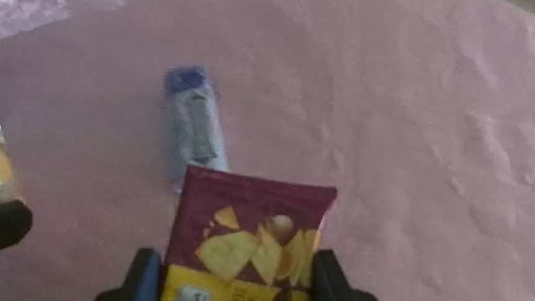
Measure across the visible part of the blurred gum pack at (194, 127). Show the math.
Actual size ≈ 3.2 cm
Edges: (164, 132), (220, 123)
Apparent size = sqrt((220 - 164)^2 + (132 - 123)^2) = 57 px
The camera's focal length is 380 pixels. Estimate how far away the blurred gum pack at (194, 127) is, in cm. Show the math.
Depth = focal length * actual size / apparent size = 380 * 3.2 / 57 = 21.3 cm
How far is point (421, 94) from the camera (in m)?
0.236
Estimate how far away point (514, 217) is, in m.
0.184
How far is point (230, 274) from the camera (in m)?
0.112
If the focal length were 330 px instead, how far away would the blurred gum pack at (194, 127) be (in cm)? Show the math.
Depth = focal length * actual size / apparent size = 330 * 3.2 / 57 = 18.5 cm
